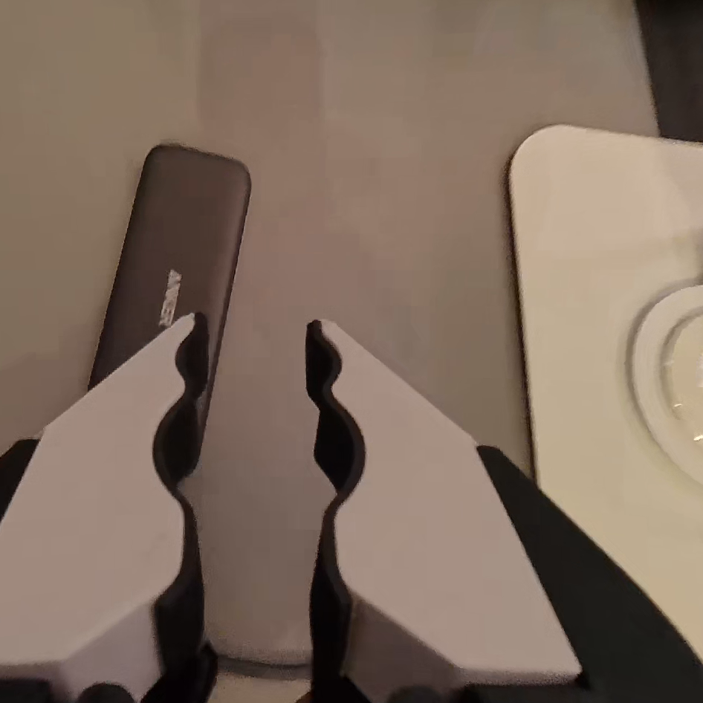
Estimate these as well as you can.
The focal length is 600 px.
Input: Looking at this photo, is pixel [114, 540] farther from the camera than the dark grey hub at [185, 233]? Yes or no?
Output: no
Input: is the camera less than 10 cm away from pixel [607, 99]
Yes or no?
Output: no
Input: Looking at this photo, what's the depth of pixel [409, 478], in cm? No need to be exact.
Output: 9 cm
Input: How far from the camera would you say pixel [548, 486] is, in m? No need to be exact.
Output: 0.23 m
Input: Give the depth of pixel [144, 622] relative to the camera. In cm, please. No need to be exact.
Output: 6 cm
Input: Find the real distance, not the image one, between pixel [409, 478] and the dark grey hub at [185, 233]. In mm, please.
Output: 151 mm
